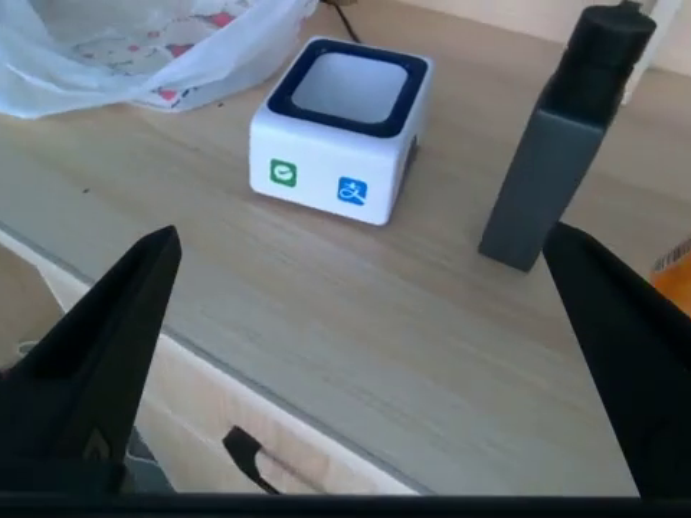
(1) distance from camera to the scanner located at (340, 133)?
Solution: The scanner located at (340, 133) sits 27 centimetres from the camera.
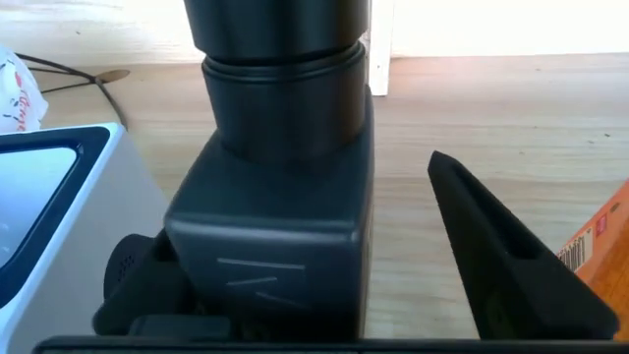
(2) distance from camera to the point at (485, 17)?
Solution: The point at (485, 17) sits 32 centimetres from the camera.
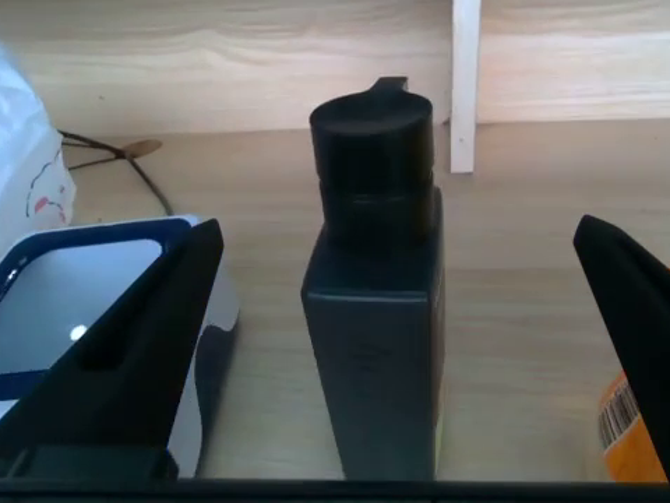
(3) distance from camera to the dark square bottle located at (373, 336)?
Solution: The dark square bottle located at (373, 336) sits 11 centimetres from the camera.
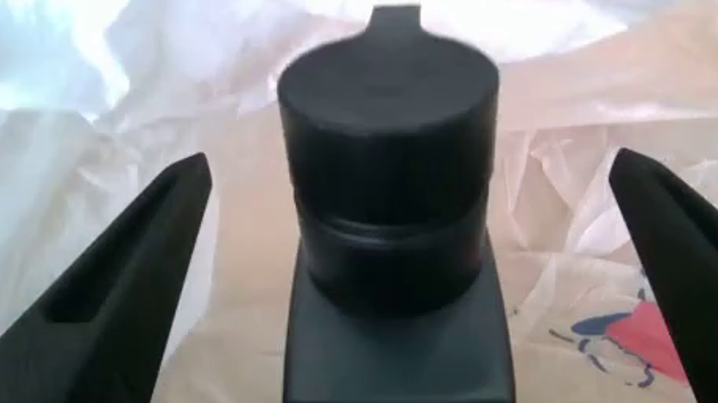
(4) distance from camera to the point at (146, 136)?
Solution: The point at (146, 136) sits 11 centimetres from the camera.
